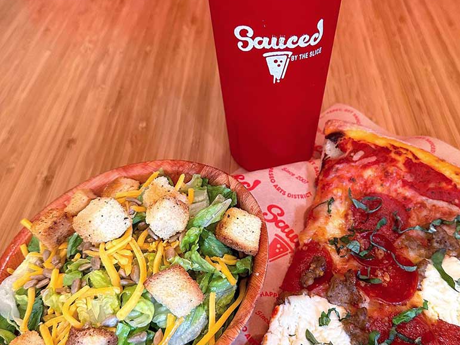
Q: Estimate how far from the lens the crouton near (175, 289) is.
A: 36.7 cm
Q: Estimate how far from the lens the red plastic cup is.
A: 41.0 cm
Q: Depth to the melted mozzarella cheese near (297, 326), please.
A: 40.7 cm
